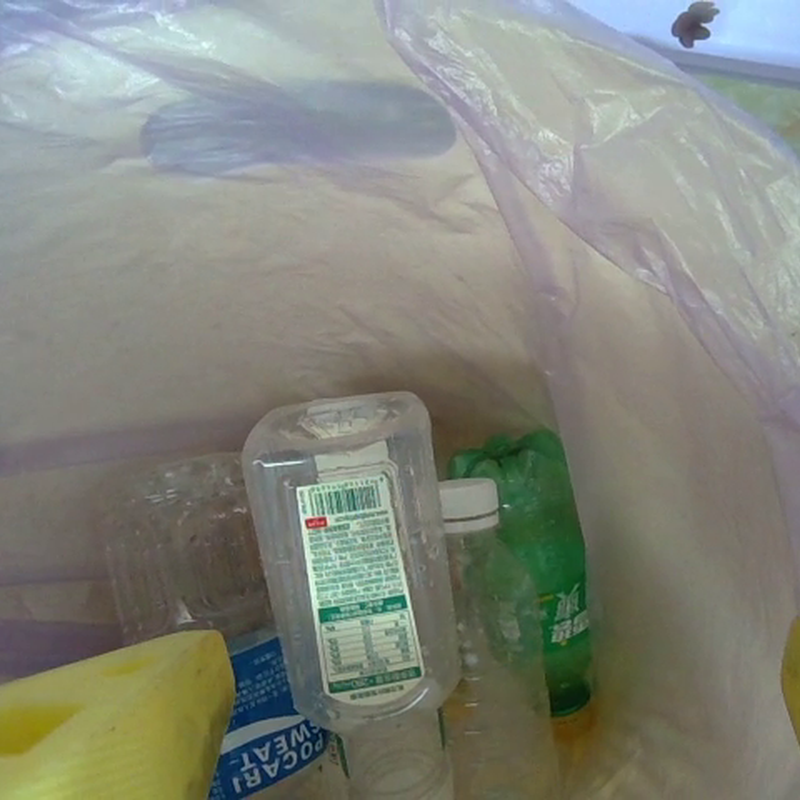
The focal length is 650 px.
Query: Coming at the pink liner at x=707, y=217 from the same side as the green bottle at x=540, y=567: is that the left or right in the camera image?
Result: left
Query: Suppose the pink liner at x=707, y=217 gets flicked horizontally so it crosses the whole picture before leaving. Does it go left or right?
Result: left
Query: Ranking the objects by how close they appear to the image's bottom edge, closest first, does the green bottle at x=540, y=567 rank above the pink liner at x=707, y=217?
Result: yes
